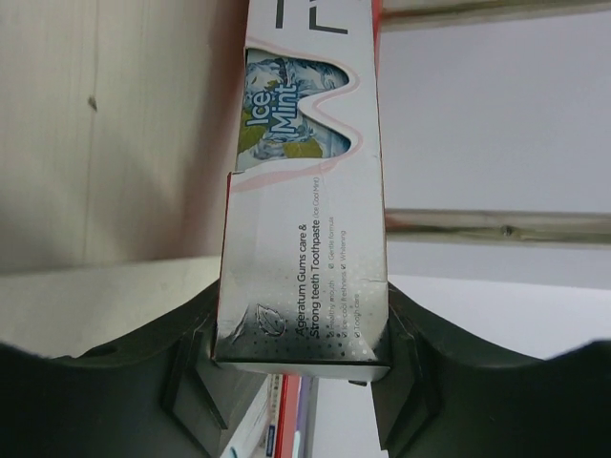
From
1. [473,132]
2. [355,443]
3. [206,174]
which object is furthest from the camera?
[355,443]

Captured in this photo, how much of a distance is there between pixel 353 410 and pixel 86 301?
0.581 metres

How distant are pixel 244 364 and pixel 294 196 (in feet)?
0.160

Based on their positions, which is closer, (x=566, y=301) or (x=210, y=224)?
(x=210, y=224)

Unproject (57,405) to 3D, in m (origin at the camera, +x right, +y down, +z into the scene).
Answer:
(-0.028, 0.020, 0.042)

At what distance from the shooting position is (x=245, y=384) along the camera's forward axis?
0.222 metres

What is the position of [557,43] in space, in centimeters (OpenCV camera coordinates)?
(24.2, -17.6, 35.4)

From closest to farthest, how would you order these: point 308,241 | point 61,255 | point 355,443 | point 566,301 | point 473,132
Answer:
point 61,255, point 308,241, point 473,132, point 355,443, point 566,301

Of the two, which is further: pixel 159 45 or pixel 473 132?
pixel 473 132

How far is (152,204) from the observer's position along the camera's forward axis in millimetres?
112

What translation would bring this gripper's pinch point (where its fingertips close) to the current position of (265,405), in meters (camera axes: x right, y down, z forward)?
(-0.025, 0.113, 0.129)

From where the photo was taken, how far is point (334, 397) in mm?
607

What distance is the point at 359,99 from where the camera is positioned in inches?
4.90

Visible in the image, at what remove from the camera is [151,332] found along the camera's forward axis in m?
0.084

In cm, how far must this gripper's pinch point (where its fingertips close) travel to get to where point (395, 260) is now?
57.5

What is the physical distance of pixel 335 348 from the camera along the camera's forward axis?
3.73 inches

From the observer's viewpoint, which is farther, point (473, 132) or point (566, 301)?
point (566, 301)

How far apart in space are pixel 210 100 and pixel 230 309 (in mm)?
81

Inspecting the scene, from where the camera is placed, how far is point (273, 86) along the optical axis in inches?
4.95

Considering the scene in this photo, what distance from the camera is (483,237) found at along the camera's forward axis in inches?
10.03

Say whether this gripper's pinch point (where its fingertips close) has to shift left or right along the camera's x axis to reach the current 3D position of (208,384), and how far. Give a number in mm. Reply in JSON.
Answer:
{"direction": "left", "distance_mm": 20}

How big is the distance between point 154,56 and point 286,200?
57mm

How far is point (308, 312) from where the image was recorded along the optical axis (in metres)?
0.098

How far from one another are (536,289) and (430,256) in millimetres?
192

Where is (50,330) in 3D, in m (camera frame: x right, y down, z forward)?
(-0.057, 0.023, 0.083)

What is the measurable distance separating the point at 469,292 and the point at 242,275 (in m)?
0.658

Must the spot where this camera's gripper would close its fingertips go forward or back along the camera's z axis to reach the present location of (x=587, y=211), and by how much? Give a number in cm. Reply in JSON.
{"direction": "forward", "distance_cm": 11.3}
